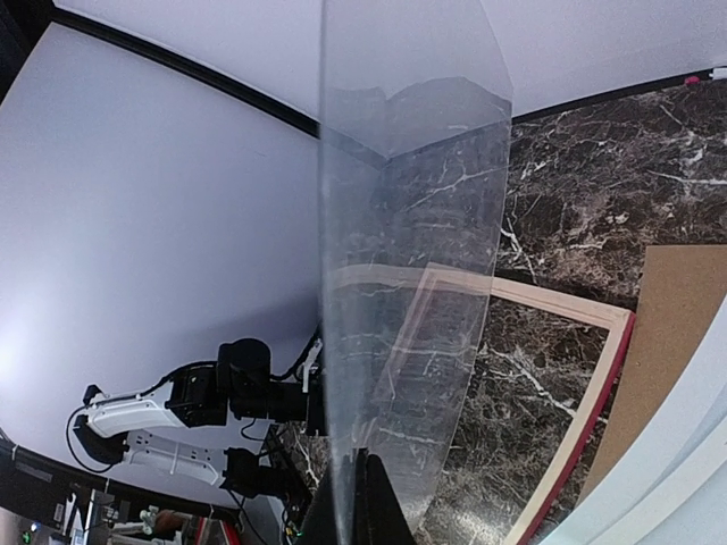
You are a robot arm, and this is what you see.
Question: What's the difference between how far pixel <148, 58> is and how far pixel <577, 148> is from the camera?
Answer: 31.6cm.

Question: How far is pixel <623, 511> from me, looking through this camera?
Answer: 21.9cm.

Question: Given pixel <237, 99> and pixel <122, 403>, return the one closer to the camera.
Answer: Pixel <122, 403>.

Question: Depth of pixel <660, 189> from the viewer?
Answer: 29.8cm.

